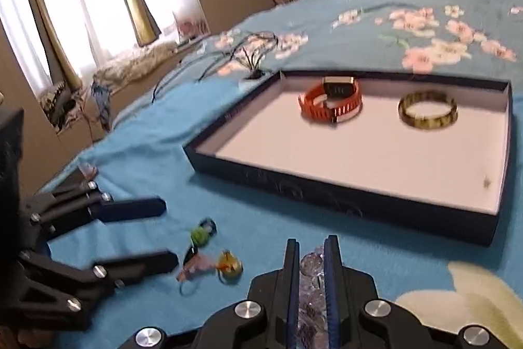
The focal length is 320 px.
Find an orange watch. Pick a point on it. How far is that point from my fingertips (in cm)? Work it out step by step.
Where the fingertips would meet: pixel (311, 258), depth: about 12.9 cm
Orange watch: pixel (340, 89), depth: about 36.6 cm
Ahead = object depth - fingertip depth = 36.6 - 12.9 = 23.7 cm
Right of the fingertips: about 3.6 cm
Down from the fingertips: about -13.0 cm
Total distance = sqrt(ahead^2 + right^2 + down^2) = sqrt(23.7^2 + 3.6^2 + (-13.0)^2) = 27.3 cm
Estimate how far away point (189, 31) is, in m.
2.401
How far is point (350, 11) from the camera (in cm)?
95.2
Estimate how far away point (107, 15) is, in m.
1.953
